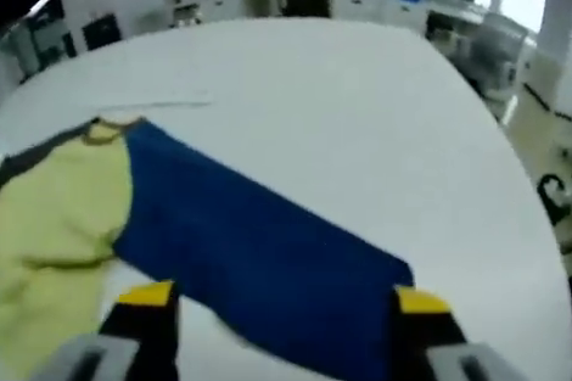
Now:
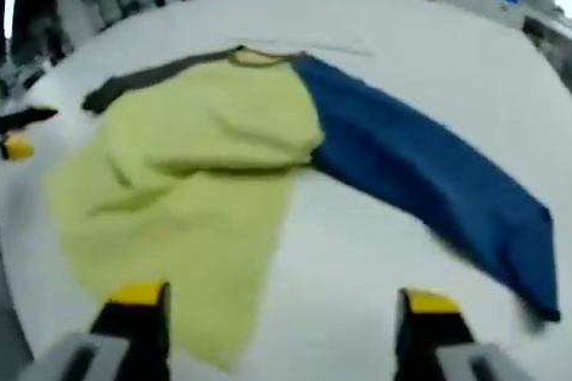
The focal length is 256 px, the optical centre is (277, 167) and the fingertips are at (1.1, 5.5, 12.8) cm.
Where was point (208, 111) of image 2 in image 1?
[56, 200]
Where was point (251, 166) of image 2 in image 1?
[71, 261]
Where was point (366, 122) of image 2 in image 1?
[174, 197]
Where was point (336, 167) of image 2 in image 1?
[137, 257]
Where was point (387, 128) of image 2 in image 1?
[191, 203]
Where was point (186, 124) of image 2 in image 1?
[40, 217]
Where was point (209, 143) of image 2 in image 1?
[50, 237]
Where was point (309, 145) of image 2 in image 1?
[111, 238]
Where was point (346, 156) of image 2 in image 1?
[145, 244]
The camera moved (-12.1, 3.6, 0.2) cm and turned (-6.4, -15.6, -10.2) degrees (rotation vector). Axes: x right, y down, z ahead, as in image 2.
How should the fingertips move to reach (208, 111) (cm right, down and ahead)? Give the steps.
Match in image 1: (56, 200)
Lens distortion: too large to triangulate
Depth ≈ 29.0 cm
Right of the camera ≈ -8.1 cm
Down from the camera ≈ -6.7 cm
Offset = (right, down, depth) - fingertips = (-8.1, -6.7, 29.0) - (1.1, 5.5, 12.8) = (-9.2, -12.2, 16.2) cm
Between the fingers? no
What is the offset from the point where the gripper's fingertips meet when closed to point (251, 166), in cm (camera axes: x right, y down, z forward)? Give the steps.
Match in image 1: (71, 261)
Lens distortion: too large to triangulate
Depth ≈ 21.8 cm
Right of the camera = (x - centre x) × depth / focal length = (251 - 277) × 21.8 / 256 = -2.2 cm
Down from the camera = (y - centre y) × depth / focal length = (166 - 167) × 21.8 / 256 = -0.1 cm
Offset = (right, down, depth) - fingertips = (-2.2, -0.1, 21.8) - (1.1, 5.5, 12.8) = (-3.3, -5.6, 9.0) cm
Between the fingers? no
